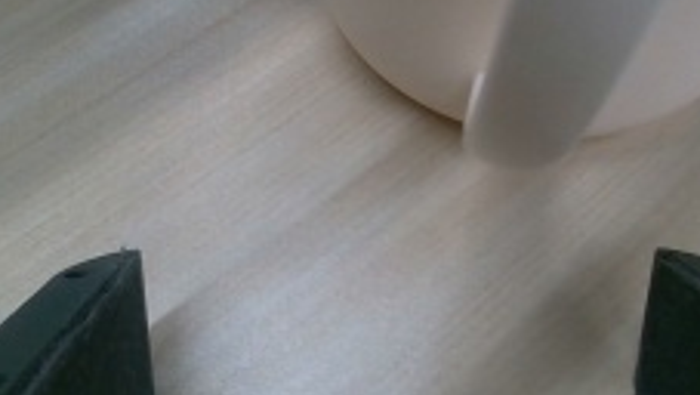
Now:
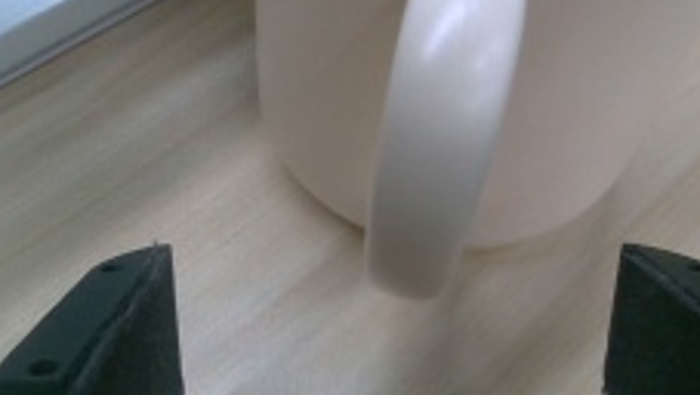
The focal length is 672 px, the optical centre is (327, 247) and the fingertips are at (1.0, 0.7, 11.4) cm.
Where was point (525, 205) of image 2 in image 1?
[632, 91]
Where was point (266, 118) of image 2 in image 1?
out of view
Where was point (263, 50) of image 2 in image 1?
out of view
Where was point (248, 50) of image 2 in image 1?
out of view
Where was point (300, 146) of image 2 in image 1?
[369, 21]
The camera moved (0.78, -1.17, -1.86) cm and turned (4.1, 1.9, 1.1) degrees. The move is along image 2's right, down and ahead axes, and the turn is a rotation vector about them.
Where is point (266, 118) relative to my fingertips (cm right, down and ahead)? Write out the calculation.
Match in image 1: out of view, so can't triangulate
Depth by eye: about 14.2 cm
Right of the camera = (x - centre x) * depth / focal length = (266 - 327) * 14.2 / 672 = -1.3 cm
Down from the camera = (y - centre y) * depth / focal length = (118 - 247) * 14.2 / 672 = -2.7 cm
From the fingertips = (right, down, depth) - fingertips = (-1.3, -2.7, 14.2) - (1.0, 0.7, 11.4) = (-2.3, -3.4, 2.8) cm
Between the fingers? no
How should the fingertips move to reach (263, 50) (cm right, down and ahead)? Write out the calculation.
Match in image 1: out of view, so can't triangulate
Depth by eye: about 11.4 cm
Right of the camera = (x - centre x) * depth / focal length = (263 - 327) * 11.4 / 672 = -1.1 cm
Down from the camera = (y - centre y) * depth / focal length = (50 - 247) * 11.4 / 672 = -3.3 cm
From the fingertips = (right, down, depth) - fingertips = (-1.1, -3.3, 11.4) - (1.0, 0.7, 11.4) = (-2.1, -4.0, 0.0) cm
Between the fingers? no
